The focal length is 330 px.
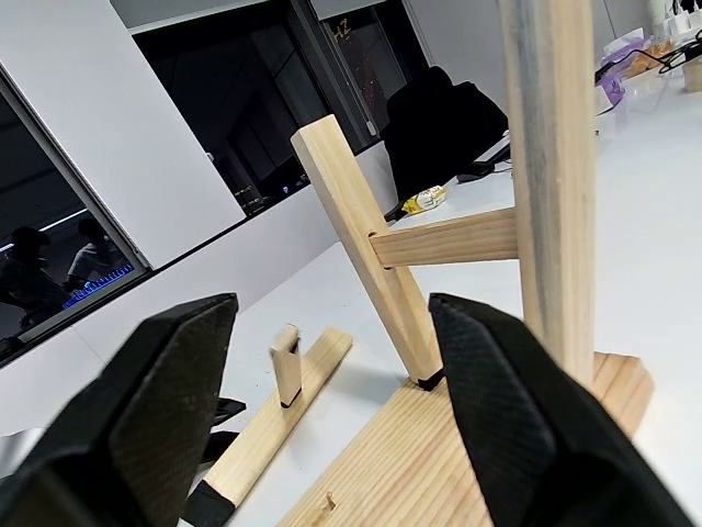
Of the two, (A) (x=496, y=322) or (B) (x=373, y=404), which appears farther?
(B) (x=373, y=404)

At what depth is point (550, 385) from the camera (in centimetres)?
5.8

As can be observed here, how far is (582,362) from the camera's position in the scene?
0.169 metres

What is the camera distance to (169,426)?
6.7 cm

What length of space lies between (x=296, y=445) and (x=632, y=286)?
31.2 cm

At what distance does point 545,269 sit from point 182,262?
4.542ft

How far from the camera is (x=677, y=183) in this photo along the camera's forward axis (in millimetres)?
351

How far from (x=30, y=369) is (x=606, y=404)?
1455 millimetres

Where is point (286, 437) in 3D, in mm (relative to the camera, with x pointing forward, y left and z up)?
(326, 53, -150)

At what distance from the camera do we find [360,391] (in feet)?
1.076

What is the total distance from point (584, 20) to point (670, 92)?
0.799m

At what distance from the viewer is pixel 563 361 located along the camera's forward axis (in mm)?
165

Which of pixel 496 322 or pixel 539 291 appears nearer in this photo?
pixel 496 322

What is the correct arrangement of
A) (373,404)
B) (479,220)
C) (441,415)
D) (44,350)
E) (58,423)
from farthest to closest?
(44,350) → (373,404) → (441,415) → (479,220) → (58,423)

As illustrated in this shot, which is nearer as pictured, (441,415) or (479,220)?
(479,220)

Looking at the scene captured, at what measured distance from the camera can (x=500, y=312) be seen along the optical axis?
78mm

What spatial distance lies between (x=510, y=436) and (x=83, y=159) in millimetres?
1558

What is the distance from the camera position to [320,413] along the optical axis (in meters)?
0.331

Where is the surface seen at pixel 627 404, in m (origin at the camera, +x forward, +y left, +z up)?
(0.174, -0.151, -0.063)

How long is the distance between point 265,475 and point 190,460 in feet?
0.841

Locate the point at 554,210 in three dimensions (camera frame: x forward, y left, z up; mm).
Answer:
(142, -91, 31)

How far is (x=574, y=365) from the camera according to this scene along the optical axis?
0.166 m

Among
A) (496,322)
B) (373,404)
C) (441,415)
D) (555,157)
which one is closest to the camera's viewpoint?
(496,322)
